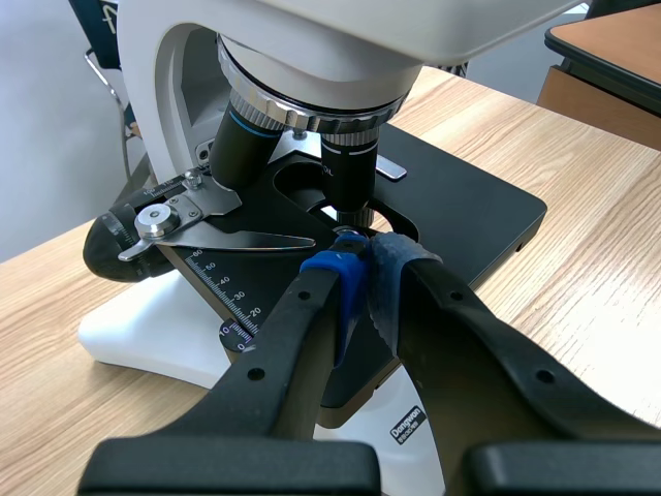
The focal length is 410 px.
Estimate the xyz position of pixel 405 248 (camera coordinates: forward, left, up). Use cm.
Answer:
(11.8, -2.1, 0.2)

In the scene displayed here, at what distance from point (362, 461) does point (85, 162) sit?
143.3 centimetres

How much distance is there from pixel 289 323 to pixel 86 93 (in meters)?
1.36

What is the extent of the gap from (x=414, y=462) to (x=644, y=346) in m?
0.24

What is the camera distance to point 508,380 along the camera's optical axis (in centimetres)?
6.8

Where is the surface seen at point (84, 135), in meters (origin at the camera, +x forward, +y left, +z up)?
(1.190, 0.739, 0.354)

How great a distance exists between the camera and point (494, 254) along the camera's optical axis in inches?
6.41

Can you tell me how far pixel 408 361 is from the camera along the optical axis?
11.0 centimetres

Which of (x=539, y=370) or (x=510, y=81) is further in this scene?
(x=510, y=81)

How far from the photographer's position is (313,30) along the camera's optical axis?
0.299ft

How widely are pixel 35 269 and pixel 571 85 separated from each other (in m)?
1.00

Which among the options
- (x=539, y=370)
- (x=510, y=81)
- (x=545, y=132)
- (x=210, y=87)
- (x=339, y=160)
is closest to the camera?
(x=539, y=370)

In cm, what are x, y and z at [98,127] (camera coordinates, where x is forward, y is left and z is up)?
(121.6, 71.1, 38.6)

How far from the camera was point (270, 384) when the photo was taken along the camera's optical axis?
0.223 ft

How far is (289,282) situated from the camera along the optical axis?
15.3cm

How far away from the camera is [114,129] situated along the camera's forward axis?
1259mm

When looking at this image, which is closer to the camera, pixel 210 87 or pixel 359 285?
pixel 359 285

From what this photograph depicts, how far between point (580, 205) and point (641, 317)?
0.15 meters

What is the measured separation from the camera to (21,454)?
285mm

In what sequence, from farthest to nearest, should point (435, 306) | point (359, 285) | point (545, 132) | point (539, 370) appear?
point (545, 132)
point (359, 285)
point (435, 306)
point (539, 370)

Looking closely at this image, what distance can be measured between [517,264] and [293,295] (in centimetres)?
36.1

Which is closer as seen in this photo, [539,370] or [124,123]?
[539,370]

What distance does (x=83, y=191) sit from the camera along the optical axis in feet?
4.09
